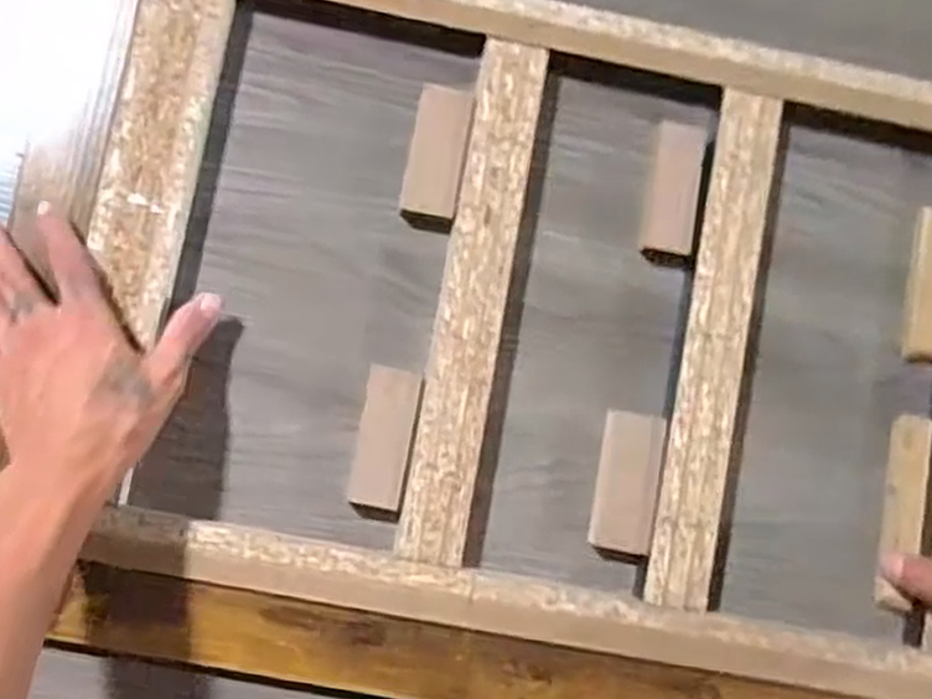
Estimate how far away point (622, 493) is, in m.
0.55
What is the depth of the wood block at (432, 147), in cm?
57.8
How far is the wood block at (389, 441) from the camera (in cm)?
55.6
